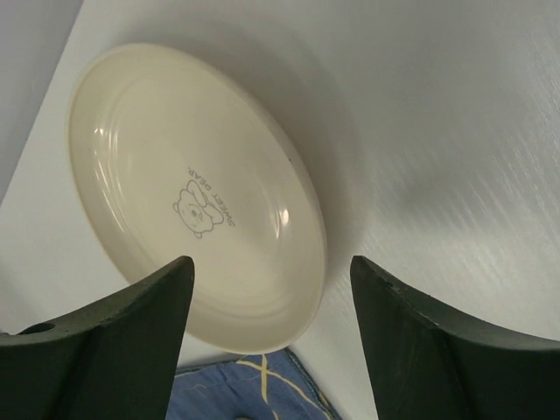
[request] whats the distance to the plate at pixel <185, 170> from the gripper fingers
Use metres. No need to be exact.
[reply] That's about 0.10 metres.
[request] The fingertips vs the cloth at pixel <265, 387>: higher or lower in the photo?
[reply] The fingertips are higher in the photo.
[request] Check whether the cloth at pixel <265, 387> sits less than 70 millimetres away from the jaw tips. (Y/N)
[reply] N.
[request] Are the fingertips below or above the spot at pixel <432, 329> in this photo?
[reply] The fingertips appear above the spot at pixel <432, 329> in the photo.
